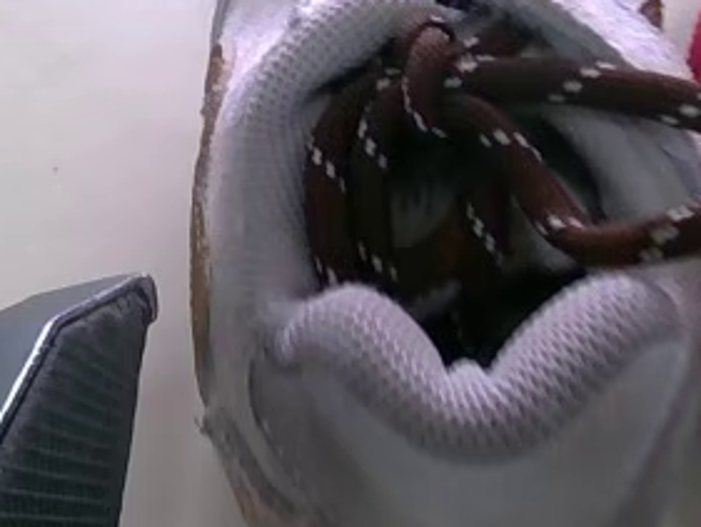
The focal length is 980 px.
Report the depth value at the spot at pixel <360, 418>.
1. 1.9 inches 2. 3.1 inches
2.

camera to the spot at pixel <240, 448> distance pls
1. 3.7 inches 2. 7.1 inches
1.

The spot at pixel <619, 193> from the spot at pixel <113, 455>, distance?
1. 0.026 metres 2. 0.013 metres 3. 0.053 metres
3.

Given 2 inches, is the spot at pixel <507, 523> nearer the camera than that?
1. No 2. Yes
1.

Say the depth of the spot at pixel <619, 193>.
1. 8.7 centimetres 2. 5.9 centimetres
1.

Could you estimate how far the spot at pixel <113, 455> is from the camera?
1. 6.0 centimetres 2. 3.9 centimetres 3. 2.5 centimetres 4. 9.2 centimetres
4.

